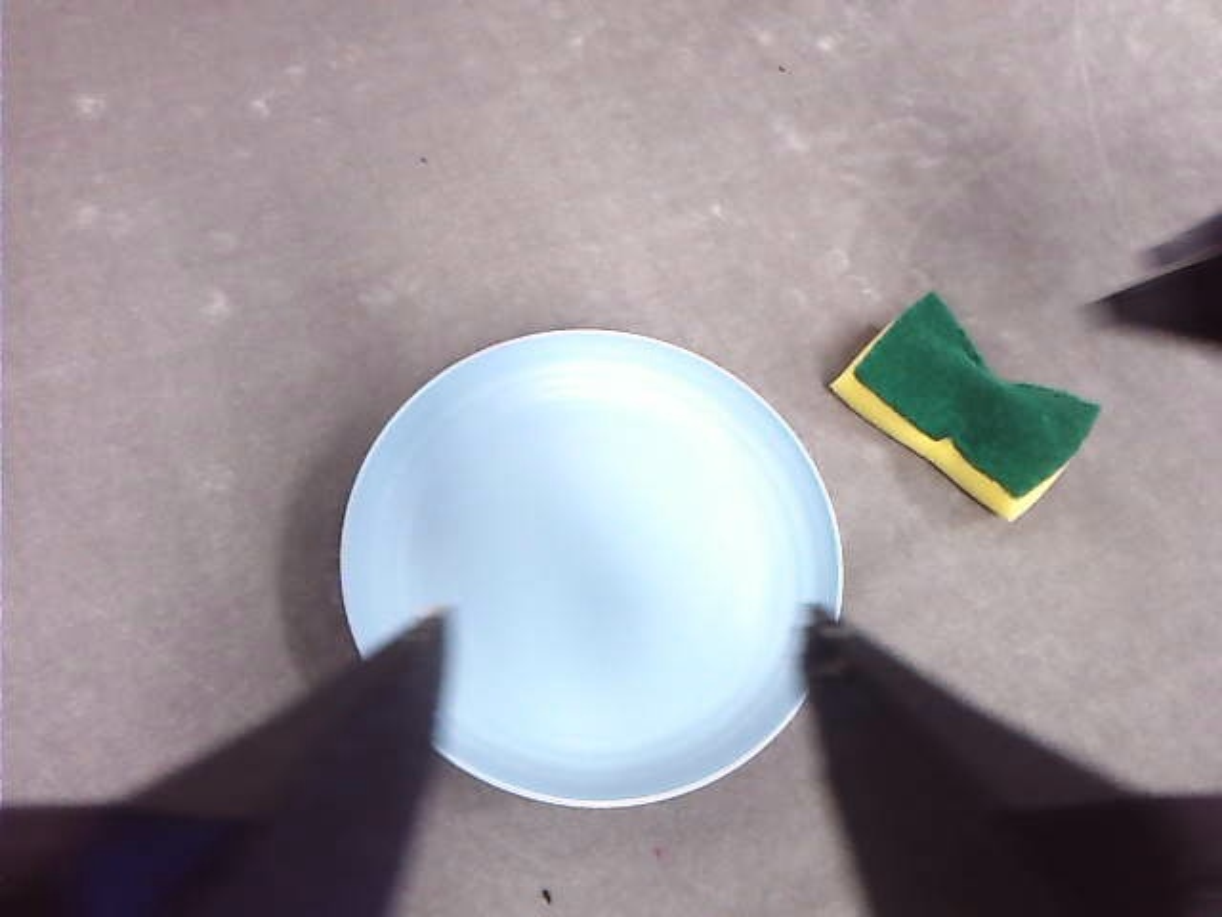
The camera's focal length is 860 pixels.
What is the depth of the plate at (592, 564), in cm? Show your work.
Actual size ≈ 19.9 cm
Edge pixels: (442, 373), (748, 759)
Apparent size = √((748 − 442)² + (759 − 373)²) = 493 px
Distance from the camera = focal length × actual size / apparent size = 860 × 19.9 / 493 = 34.7 cm
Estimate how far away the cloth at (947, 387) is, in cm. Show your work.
Actual size ≈ 10.0 cm
Edge pixels: (876, 335), (1061, 471)
Apparent size = √((1061 − 876)² + (471 − 335)²) = 230 px
Distance from the camera = focal length × actual size / apparent size = 860 × 10.0 / 230 = 37.4 cm
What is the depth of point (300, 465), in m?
0.373
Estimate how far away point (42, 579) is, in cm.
33.7
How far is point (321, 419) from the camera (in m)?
0.384
